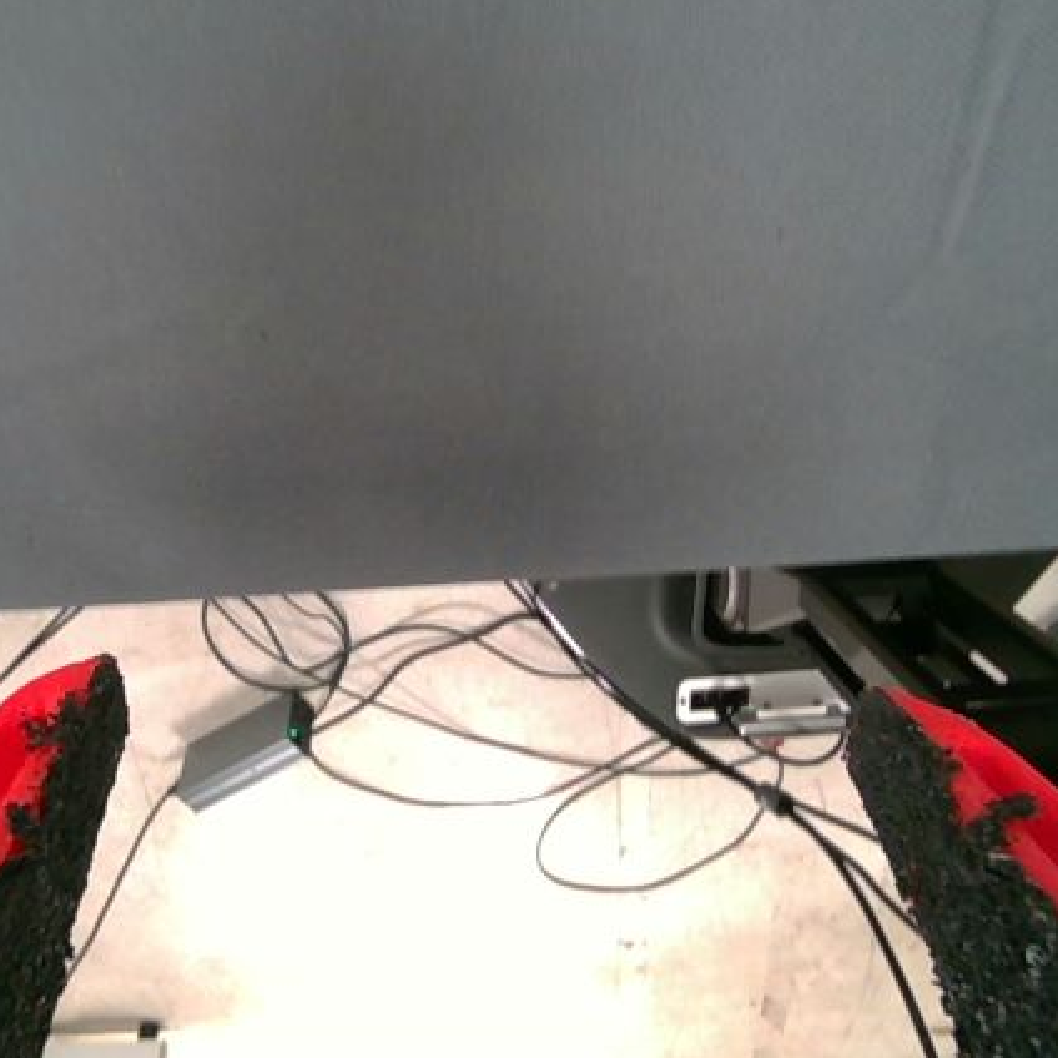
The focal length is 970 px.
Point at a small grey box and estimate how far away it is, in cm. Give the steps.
Pixel: (248, 752)
Opposite edges: (174, 789), (316, 710)
Size in pixels = sqrt((316 - 174)**2 + (789 - 710)**2) = 162 px
Physical size ~ 23.9 cm
Distance from the camera = focal length * physical size / size in pixels = 970 * 23.9 / 162 = 143.1 cm
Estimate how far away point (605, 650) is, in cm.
94.6
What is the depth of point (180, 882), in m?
1.606
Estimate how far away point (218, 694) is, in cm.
140.1
